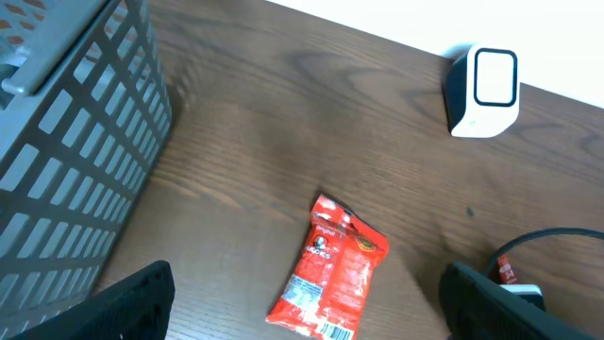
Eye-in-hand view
the grey basket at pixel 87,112 vertical misalignment, end effector frame	18 mm up
the grey basket axial distance ahead of gripper	127 mm
planar end effector move to the red snack packet at pixel 317,310	16 mm right / 234 mm down
the grey basket side-to-side offset from the fingertips	144 mm left
TCP to the red snack packet at pixel 317,310 along tool axis	179 mm
